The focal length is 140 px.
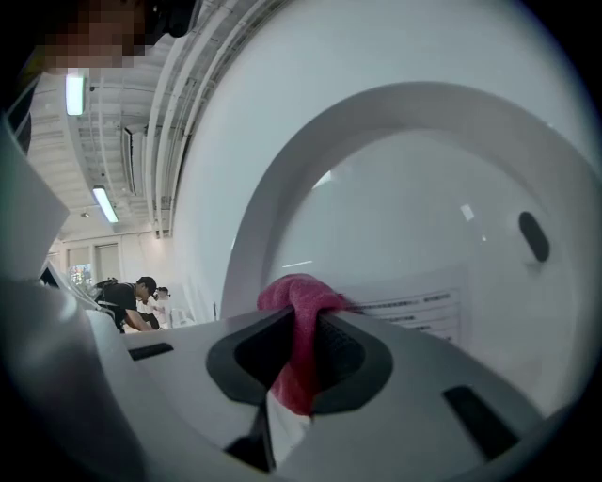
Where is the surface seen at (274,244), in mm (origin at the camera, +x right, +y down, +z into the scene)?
(-39, 7, 189)

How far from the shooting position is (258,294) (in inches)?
7.59

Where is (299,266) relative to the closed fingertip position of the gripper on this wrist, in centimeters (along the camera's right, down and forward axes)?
(0.3, -2.0, 5.6)

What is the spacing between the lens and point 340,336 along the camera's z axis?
0.07 metres

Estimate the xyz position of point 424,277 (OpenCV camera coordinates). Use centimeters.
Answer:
(9.3, 3.0, 8.7)

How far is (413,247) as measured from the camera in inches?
3.76

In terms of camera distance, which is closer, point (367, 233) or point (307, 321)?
point (307, 321)

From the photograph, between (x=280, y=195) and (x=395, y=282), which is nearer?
(x=395, y=282)

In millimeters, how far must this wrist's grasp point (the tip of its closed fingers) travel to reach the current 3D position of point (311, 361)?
46

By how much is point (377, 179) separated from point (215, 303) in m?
1.16

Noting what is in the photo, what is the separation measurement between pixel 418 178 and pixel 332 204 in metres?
0.09

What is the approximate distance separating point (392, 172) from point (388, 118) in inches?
2.24

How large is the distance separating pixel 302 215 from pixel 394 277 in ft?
0.39

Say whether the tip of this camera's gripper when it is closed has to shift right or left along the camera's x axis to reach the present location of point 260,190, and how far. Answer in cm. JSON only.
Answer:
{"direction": "left", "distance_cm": 4.7}

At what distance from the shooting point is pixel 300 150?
0.15 metres

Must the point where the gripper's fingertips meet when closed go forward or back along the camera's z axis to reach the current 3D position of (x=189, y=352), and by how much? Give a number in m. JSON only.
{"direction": "back", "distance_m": 0.070}

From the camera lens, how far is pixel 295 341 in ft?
0.30

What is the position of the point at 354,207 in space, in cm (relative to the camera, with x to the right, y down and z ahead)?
(4.9, -3.0, 13.1)

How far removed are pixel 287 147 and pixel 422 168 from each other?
5.52 inches

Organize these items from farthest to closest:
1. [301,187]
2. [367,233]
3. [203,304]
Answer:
[203,304], [301,187], [367,233]

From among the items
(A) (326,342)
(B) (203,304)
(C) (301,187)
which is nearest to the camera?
(A) (326,342)

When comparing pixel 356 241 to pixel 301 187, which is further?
pixel 301 187

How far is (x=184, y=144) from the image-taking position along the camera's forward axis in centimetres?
117.9

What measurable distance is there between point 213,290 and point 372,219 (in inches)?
42.12

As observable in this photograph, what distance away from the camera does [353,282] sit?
0.404 ft

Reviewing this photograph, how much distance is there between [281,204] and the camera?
0.600 ft

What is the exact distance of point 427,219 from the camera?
0.09 m
